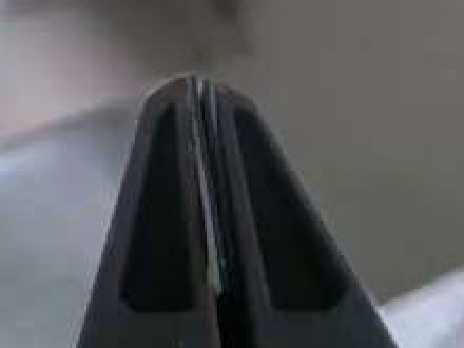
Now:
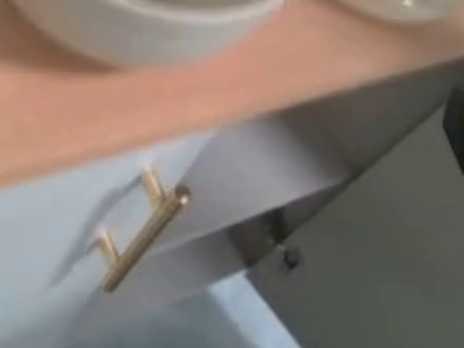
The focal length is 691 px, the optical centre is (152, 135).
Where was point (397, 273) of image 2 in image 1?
[361, 29]
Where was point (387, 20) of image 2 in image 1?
out of view
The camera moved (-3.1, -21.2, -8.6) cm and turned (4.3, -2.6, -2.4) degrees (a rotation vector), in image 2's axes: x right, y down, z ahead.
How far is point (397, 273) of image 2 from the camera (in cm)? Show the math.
Match in image 1: (361, 29)
Lens distortion: small
Without the rotation = (361, 29) rotated by (-4.3, 2.6, 2.4) degrees = (397, 90)
Shift in y = 90 - 273 = -183 px
Pixels from centre = 90 - 135 = -45 px
Depth = (focal length × move down - pixels from centre × move ahead) / shift = (691 × (-21.2) - (-45) × (-8.6)) / (-183) = (-14649.2 - 387) / (-183) = -15036.2 / (-183) = 82.2 cm
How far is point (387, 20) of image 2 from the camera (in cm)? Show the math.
Match in image 1: out of view, so can't triangulate
Estimated depth ≈ 37.4 cm
